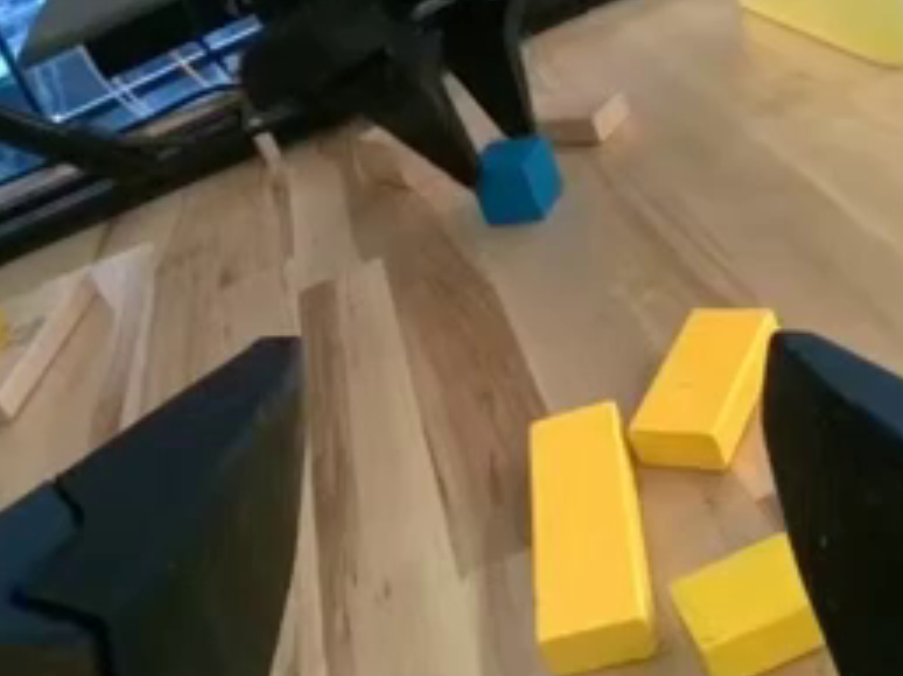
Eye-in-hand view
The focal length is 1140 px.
Report the depth value at the yellow block at (596, 583). Answer in centimetres. Round it. Return JSON. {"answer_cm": 30}
How broad is the yellow block at (596, 583)? Answer in centimetres. Round it. Return JSON. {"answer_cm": 3}
